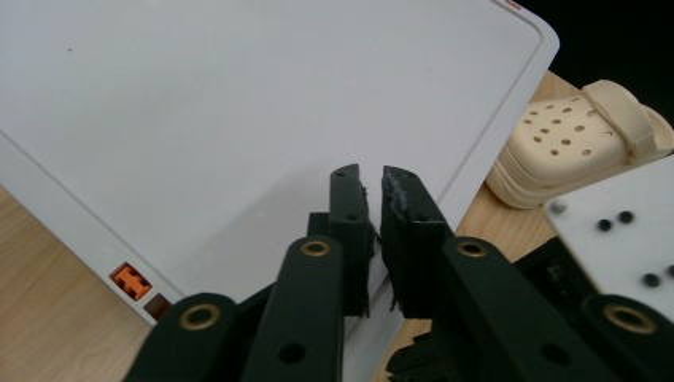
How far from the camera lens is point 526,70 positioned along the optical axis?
174 mm

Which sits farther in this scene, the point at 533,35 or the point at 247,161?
the point at 533,35

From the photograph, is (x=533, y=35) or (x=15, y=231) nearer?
(x=533, y=35)

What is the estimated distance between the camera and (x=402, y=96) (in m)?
0.147

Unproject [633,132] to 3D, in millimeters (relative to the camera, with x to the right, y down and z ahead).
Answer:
(273, -54, 315)

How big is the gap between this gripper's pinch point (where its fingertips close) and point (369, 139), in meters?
0.029

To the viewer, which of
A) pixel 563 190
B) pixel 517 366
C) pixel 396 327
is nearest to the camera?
pixel 517 366

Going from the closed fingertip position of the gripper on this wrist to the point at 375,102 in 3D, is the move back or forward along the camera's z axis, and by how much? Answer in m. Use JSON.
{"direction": "forward", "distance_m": 0.031}

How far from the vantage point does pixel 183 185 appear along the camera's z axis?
105mm

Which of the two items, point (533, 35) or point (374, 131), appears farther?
point (533, 35)

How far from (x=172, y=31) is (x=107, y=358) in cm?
20.4

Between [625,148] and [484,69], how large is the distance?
25.9 centimetres

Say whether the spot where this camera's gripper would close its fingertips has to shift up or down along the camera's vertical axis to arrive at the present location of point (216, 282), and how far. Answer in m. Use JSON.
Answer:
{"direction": "down", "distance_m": 0.023}

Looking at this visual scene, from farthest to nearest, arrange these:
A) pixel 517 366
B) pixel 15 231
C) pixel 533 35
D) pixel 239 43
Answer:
pixel 15 231
pixel 533 35
pixel 239 43
pixel 517 366

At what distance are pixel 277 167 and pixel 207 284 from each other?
0.141 ft

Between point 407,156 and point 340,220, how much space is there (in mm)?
67

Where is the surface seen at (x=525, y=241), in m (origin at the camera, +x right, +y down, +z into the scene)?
(0.184, 0.049, 0.335)

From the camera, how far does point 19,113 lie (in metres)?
0.103

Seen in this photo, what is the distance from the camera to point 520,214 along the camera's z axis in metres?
0.351

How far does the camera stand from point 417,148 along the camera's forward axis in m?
0.134

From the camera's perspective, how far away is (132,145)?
10.7 centimetres

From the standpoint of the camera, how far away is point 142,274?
3.44 inches

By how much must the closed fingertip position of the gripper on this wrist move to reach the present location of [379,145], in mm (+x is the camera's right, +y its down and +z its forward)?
(6, -19, 19)

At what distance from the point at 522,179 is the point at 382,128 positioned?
239 mm

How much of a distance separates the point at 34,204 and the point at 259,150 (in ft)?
0.205

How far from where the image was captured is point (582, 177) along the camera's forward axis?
33.8 cm

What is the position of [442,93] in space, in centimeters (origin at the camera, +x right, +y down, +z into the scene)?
(4.7, -4.4, 15.4)
